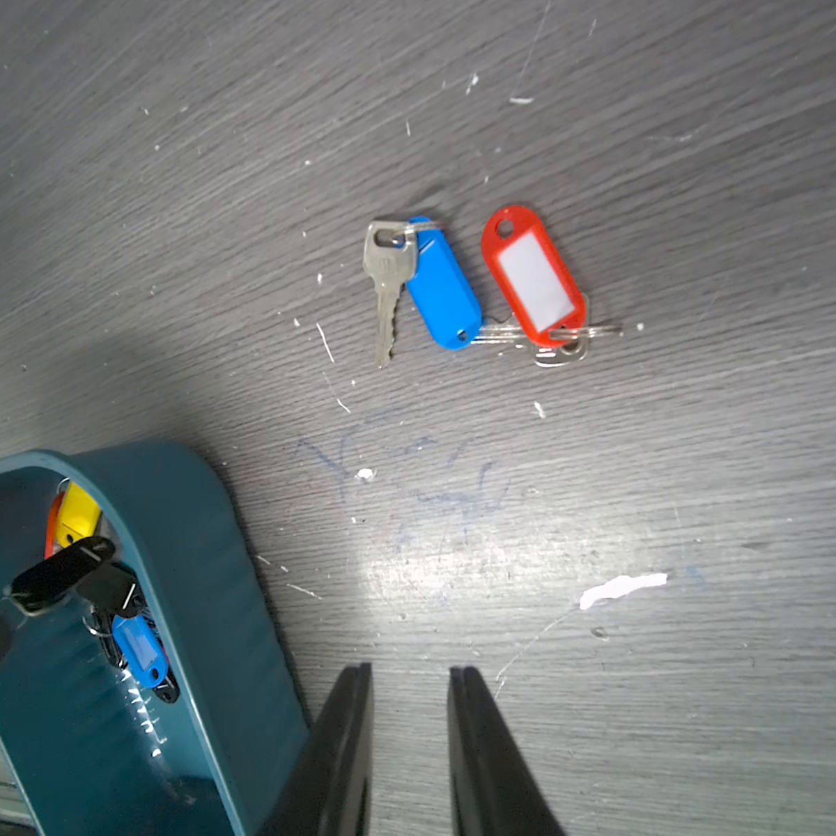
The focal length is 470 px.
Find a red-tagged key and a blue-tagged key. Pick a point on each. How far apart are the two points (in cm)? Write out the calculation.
Red-tagged key: at (533, 276), depth ≈ 16.3 cm
Blue-tagged key: at (440, 288), depth ≈ 17.4 cm
Difference in the image plane ≈ 3.2 cm
Depth difference = 17.4 − 16.3 = 1.1 cm
Straight-line distance = √(difference in the image plane² + depth difference²) = √(3.2² + 1.1²) = 3.4 cm
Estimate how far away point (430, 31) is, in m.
0.162
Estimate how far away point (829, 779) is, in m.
0.169
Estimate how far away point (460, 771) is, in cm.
7.1
